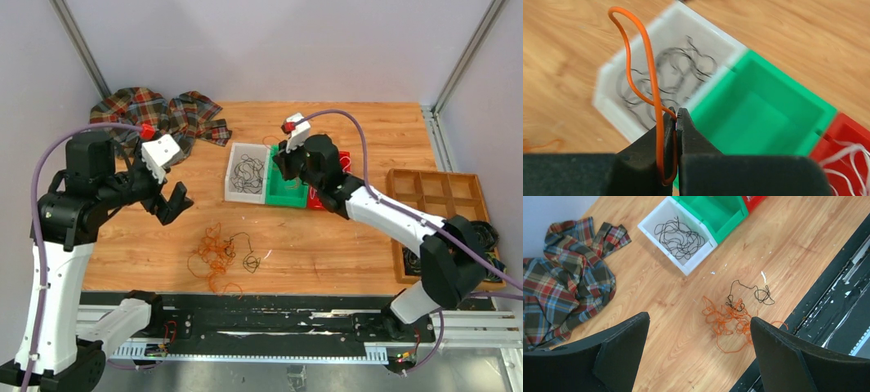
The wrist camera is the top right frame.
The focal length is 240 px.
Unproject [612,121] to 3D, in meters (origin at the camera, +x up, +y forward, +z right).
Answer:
(-0.030, 0.316, -0.111)

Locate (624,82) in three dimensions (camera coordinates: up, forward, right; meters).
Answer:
(0.022, 0.328, -0.099)

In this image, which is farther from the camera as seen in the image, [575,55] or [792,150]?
[575,55]

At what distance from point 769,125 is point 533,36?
16.53 inches

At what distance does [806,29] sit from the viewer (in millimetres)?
389

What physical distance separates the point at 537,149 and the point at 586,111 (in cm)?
8.5

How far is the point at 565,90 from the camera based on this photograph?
1.212 feet

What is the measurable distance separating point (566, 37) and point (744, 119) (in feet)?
1.08

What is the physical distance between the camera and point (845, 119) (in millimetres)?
261

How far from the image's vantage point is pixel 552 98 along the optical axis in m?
0.37

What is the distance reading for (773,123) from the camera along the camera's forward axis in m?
0.34

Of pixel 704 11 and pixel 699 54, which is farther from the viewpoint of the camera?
pixel 704 11

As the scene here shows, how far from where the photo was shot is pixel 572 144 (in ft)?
1.12

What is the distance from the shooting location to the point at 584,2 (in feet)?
1.40

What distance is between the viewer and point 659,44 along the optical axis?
33.9 centimetres

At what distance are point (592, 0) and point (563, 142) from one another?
259 mm

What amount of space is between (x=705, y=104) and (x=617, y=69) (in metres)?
0.12

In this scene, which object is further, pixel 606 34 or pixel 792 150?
pixel 606 34

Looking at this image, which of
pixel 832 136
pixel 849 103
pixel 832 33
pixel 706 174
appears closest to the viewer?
pixel 706 174

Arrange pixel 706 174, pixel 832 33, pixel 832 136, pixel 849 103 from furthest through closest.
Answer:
pixel 832 33 → pixel 849 103 → pixel 832 136 → pixel 706 174

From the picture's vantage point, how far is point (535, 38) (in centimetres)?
40.4

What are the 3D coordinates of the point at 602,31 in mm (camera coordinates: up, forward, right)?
(115, 403, -163)

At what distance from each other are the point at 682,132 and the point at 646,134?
0.01 m
